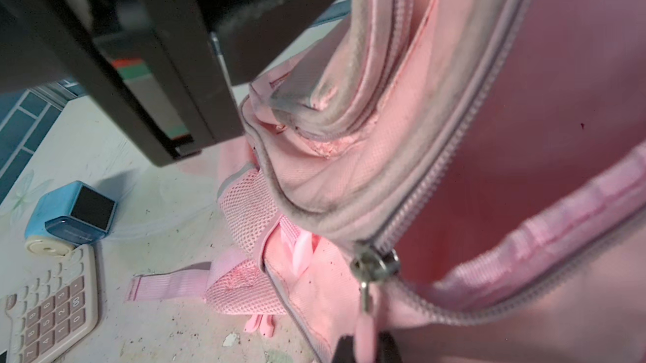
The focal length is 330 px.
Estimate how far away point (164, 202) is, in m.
0.431
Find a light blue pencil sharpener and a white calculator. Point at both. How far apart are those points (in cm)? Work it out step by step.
Light blue pencil sharpener: pixel (73, 216), depth: about 39.8 cm
White calculator: pixel (10, 336), depth: about 37.0 cm
Gap across the image: about 12.8 cm
Depth gap = 39.8 - 37.0 = 2.8 cm
Straight-line distance = sqrt(gap across the image^2 + depth gap^2) = sqrt(12.8^2 + 2.8^2) = 13.1 cm
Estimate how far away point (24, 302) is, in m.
0.392
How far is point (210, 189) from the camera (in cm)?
41.1
